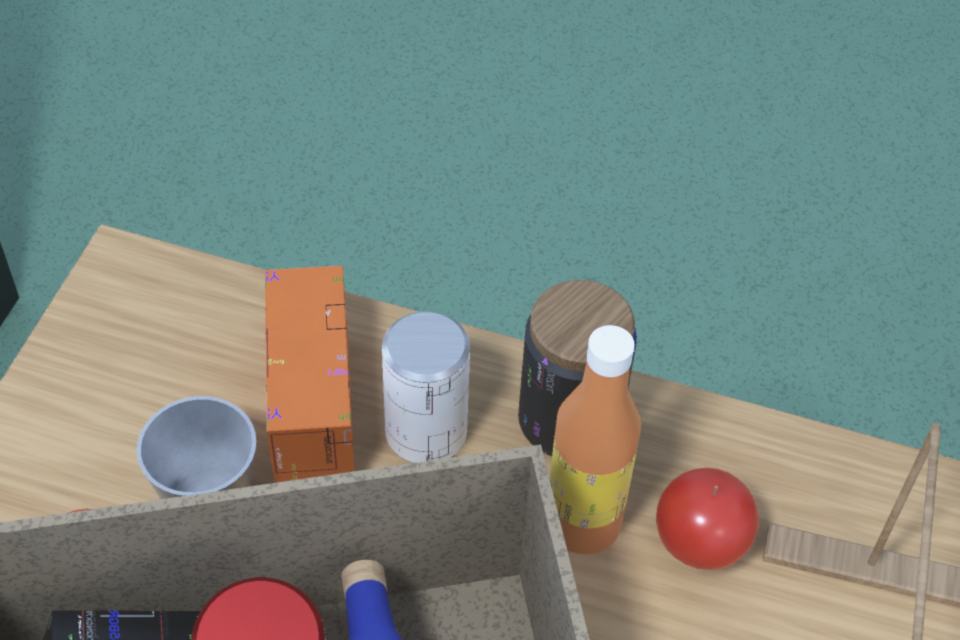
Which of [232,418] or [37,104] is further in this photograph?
[37,104]

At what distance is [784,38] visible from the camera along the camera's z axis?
108.22 inches

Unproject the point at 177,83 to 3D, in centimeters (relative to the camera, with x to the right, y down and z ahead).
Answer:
(-52.2, -40.8, 263.6)

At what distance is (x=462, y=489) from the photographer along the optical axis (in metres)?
1.045

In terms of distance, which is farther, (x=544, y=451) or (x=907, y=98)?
(x=907, y=98)

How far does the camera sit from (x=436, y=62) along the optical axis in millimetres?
2686

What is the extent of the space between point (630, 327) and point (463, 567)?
0.217 m

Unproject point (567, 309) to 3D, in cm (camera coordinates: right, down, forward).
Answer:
(6.6, -0.8, 114.8)

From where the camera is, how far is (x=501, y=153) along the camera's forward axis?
2556 mm

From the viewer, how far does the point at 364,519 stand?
1.052 metres

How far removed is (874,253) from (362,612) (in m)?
1.612

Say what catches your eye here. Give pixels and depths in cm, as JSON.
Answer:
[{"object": "can", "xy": [426, 386], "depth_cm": 113.0}, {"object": "cup", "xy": [197, 447], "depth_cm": 119.1}]

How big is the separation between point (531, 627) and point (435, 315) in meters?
0.244

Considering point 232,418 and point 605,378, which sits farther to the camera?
point 232,418

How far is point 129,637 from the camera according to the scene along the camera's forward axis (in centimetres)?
102.4

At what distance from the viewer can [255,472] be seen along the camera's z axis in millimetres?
1212

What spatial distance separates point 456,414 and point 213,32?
1.708m

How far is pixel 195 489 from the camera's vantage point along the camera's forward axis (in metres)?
1.197
